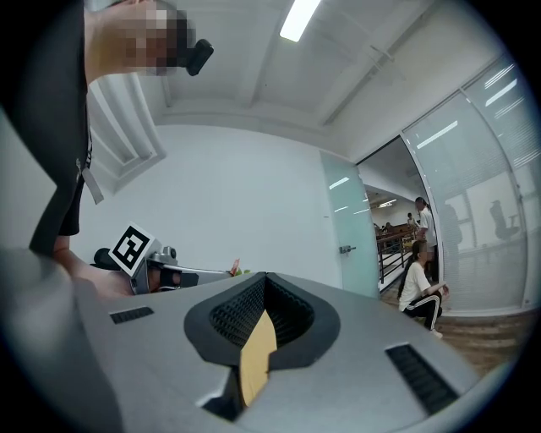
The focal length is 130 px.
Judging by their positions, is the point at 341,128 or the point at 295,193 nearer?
the point at 295,193

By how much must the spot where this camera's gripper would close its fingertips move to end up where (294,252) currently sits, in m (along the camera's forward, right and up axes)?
(1.105, 0.254, -0.345)

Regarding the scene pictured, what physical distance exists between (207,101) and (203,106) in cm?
12.5

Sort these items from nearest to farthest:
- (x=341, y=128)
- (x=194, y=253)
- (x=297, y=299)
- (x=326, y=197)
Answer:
1. (x=297, y=299)
2. (x=194, y=253)
3. (x=326, y=197)
4. (x=341, y=128)

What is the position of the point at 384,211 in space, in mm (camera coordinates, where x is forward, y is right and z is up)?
(3615, 4040, 35)

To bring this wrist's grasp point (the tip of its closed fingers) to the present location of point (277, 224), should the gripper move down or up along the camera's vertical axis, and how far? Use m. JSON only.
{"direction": "down", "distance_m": 0.069}

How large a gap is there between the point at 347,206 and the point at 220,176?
5.162ft

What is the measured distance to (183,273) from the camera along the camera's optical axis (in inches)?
6.01

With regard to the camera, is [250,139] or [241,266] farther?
[250,139]

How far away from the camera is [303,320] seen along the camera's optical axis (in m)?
0.060

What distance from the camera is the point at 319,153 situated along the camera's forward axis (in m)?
1.694

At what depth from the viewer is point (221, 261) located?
985 mm

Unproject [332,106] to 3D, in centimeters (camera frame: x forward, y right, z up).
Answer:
(177.5, 113.6, 189.0)

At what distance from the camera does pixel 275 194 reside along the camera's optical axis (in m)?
1.315

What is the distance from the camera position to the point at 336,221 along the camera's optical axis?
4.624 ft

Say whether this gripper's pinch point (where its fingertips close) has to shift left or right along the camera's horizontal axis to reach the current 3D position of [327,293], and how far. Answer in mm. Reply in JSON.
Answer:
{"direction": "right", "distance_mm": 43}

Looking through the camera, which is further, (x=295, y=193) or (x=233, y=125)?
(x=233, y=125)

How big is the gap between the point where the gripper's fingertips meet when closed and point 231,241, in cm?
102.2

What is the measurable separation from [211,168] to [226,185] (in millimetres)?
243

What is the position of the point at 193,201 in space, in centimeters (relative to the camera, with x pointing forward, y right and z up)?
(103.8, -67.0, 9.2)

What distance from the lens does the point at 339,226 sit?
4.598 ft

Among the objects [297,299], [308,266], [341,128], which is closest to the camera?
[297,299]

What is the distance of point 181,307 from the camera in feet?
0.164

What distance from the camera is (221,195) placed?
3.714ft

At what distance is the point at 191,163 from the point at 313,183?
54.70 inches

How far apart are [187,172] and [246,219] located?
73.3 cm

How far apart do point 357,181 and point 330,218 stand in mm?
930
